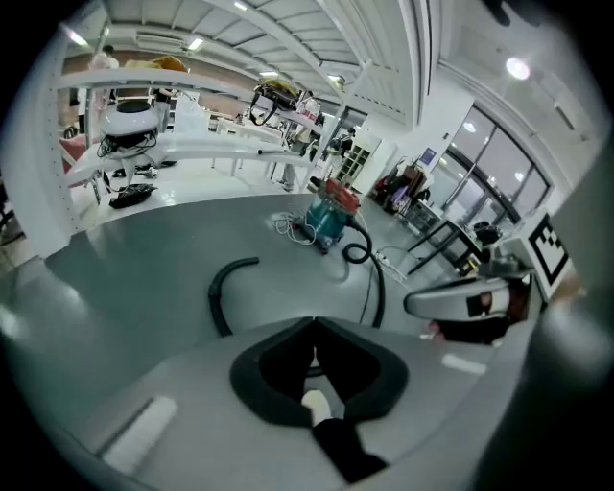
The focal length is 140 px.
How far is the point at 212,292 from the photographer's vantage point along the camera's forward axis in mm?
457

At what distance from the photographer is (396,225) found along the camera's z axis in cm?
282.4

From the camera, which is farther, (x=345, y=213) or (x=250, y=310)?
(x=345, y=213)

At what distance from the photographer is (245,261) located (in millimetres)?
637

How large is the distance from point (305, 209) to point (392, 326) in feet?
3.980

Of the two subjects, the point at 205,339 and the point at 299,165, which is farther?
the point at 299,165

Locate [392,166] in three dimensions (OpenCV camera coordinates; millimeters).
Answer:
(2350, -2197, 3470)

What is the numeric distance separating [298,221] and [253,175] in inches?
51.31

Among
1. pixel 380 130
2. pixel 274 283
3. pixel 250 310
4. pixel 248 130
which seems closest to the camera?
pixel 250 310

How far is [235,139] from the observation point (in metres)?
1.034

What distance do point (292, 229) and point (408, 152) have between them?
4.285m

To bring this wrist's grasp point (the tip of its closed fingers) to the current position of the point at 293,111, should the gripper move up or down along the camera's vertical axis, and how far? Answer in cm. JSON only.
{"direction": "up", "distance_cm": 99.1}

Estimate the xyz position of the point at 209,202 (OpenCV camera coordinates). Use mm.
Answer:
(-681, -276, 839)

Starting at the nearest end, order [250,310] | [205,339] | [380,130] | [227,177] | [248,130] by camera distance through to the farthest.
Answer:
1. [205,339]
2. [250,310]
3. [248,130]
4. [227,177]
5. [380,130]

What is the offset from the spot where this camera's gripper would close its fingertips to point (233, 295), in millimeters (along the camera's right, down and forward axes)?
(-321, 161, 418)

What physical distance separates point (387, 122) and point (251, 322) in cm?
529.5

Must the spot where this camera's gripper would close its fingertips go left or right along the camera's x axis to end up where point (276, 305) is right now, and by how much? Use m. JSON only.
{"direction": "left", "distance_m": 0.153}

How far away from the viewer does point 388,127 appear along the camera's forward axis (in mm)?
3185

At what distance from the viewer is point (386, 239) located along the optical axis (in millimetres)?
1857

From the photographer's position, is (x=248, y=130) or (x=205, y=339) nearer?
(x=205, y=339)

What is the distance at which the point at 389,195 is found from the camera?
11.293 ft

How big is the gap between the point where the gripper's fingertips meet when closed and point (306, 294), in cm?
62.3

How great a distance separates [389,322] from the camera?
2.575 feet

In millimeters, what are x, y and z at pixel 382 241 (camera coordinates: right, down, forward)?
(919, -29, 1718)

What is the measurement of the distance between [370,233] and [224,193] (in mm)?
1705

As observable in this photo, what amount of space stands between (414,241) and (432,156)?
8.234 feet

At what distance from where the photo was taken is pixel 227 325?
0.424 m
